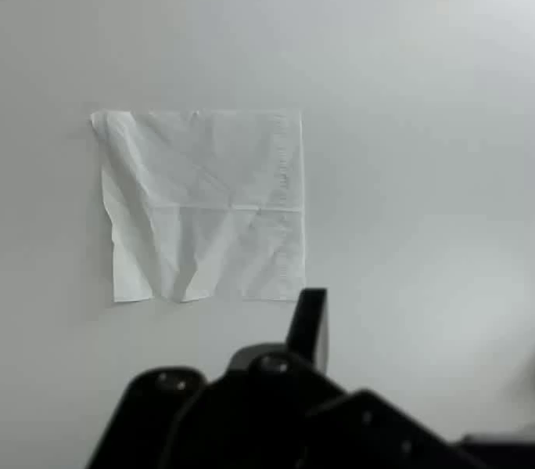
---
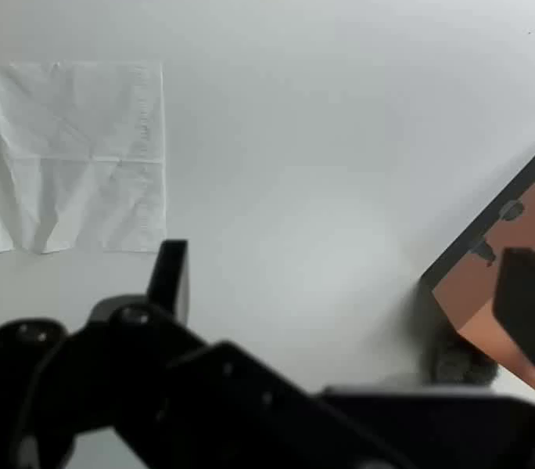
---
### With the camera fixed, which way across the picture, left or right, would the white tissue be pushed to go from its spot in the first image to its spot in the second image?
Left.

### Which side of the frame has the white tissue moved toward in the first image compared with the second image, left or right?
Right.

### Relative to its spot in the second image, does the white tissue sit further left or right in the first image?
Right.

